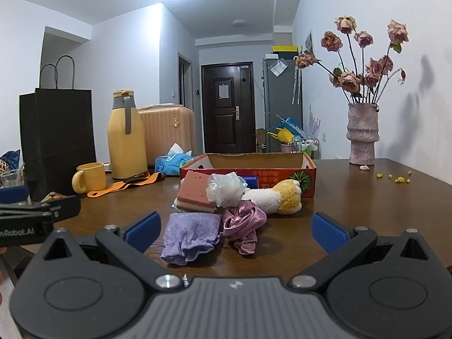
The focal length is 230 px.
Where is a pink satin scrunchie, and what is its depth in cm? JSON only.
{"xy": [244, 224], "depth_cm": 30.9}
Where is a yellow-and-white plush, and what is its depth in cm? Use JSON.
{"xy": [280, 196], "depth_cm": 42.0}
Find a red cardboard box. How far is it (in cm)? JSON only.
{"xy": [270, 176], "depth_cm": 52.6}
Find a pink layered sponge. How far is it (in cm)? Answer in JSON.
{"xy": [198, 191], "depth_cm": 41.7}
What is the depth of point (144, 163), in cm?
80.0
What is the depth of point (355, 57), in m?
1.213
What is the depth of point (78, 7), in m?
2.200
